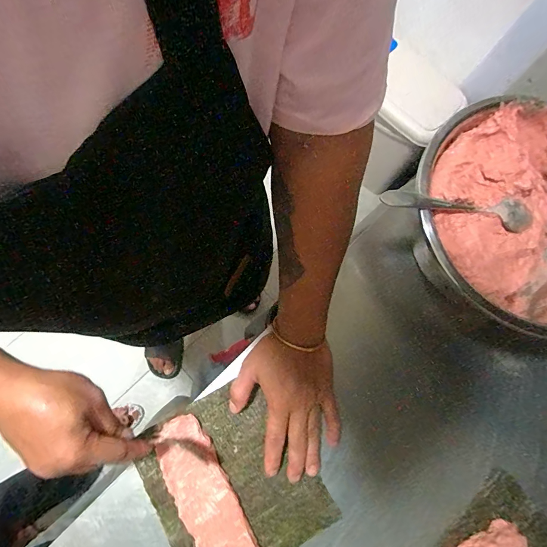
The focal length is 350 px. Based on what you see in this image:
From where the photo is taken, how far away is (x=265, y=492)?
424 mm

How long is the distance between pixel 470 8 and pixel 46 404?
1157 mm

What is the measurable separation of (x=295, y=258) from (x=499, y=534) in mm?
401

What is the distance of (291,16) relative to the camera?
0.590ft

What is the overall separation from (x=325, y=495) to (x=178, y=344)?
2.874ft

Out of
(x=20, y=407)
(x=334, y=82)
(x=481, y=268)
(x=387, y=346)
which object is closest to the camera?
(x=334, y=82)

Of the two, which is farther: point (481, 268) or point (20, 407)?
point (481, 268)

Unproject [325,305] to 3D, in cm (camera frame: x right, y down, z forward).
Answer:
(5.9, 3.6, 40.3)

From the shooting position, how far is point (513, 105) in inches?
16.67

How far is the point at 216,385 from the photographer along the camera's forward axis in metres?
0.45

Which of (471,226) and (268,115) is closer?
(268,115)

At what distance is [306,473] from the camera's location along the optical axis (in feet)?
1.39

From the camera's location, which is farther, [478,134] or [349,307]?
[349,307]

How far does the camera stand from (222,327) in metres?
1.25

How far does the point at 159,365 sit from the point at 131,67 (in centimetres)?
114.5

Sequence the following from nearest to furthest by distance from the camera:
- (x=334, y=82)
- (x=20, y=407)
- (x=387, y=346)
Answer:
(x=334, y=82) → (x=20, y=407) → (x=387, y=346)

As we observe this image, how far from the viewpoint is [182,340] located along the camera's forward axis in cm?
122.4

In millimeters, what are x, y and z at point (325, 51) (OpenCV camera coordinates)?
(30, -130, 205)

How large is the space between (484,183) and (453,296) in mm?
147

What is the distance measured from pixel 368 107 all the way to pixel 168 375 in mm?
1107

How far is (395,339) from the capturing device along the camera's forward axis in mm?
576

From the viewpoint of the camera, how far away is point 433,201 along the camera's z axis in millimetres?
390

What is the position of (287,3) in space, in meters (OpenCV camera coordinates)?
(0.007, -0.135, 0.174)
